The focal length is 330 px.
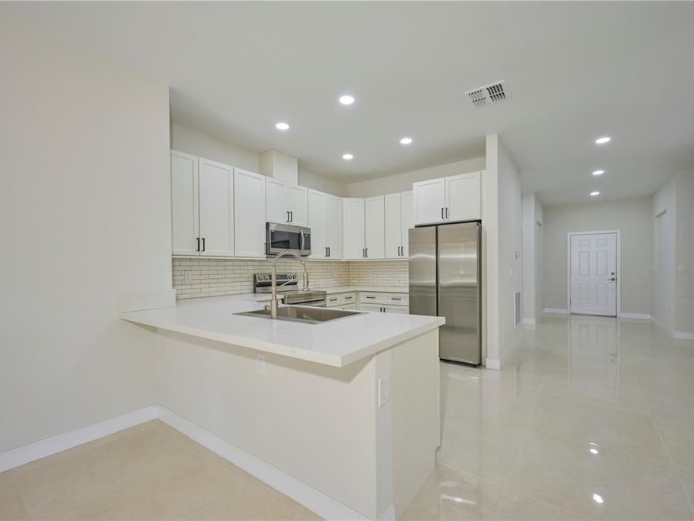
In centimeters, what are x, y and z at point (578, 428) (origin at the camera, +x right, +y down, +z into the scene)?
(171, 125, 241)

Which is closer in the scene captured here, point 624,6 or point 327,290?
point 624,6

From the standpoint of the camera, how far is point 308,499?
1.66m

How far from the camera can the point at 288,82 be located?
2737 millimetres

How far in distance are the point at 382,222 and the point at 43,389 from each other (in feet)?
13.8

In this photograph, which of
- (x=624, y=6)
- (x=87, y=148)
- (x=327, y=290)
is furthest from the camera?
(x=327, y=290)

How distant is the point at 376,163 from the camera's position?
4.90m

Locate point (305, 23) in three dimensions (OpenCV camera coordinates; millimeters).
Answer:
(-261, -1484, 2064)

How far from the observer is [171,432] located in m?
2.44

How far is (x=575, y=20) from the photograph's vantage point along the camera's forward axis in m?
2.01

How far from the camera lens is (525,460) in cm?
204

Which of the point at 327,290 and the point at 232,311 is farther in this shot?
the point at 327,290

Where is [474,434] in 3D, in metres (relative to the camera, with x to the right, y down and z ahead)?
(0.92, 1.25, 2.36)

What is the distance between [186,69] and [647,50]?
3.35m

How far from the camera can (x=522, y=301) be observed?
680 centimetres

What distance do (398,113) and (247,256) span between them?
2231 millimetres

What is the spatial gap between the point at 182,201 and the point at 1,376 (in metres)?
1.80

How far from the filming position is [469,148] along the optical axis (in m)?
4.28

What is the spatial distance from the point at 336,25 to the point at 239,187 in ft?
6.89

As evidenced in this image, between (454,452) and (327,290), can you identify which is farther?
(327,290)

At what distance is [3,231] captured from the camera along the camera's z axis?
2006 mm

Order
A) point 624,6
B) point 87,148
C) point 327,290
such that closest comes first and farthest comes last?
point 624,6 → point 87,148 → point 327,290

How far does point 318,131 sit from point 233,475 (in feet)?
10.7
